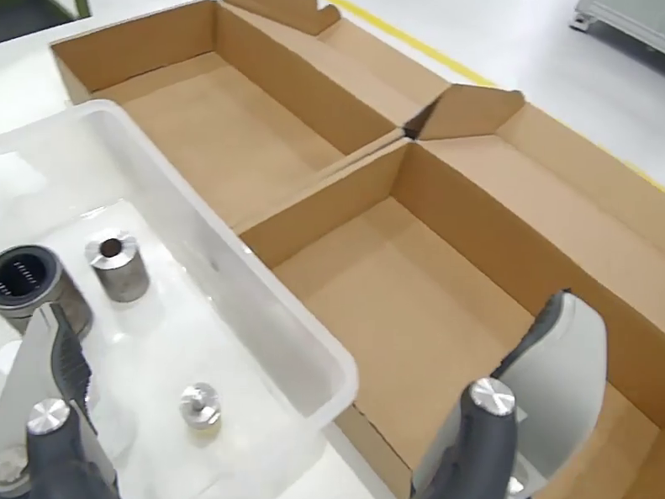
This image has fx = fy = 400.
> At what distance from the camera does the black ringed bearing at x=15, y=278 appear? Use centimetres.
27.7 centimetres
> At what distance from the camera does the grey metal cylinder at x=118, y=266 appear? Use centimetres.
29.6 centimetres
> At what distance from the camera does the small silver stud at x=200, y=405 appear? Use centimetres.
24.9 centimetres
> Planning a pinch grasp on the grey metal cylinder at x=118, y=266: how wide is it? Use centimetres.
3.6 centimetres
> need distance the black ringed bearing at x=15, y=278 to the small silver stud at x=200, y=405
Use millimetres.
158 millimetres
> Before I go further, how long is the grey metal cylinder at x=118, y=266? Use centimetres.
5.7 centimetres
